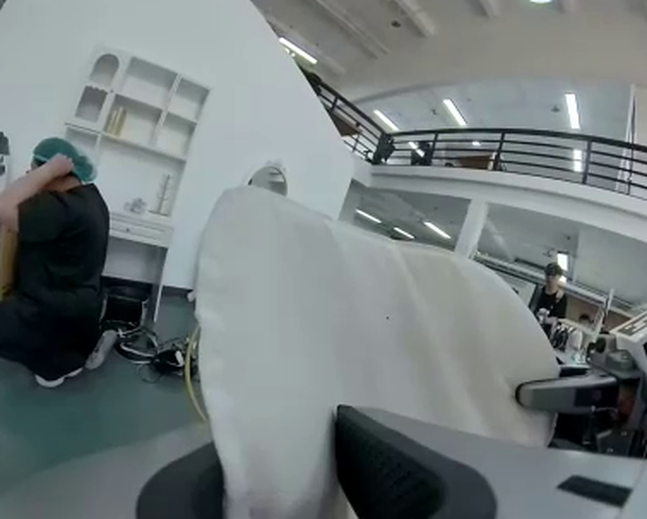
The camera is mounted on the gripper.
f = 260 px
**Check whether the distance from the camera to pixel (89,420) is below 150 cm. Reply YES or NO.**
YES

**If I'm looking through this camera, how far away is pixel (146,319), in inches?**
65.9 in

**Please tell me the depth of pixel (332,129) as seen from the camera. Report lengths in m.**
2.808 m

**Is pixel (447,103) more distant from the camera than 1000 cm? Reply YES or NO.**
NO

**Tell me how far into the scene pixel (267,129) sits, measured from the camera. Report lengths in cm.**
236.3 cm

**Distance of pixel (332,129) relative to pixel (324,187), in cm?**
67.5 cm

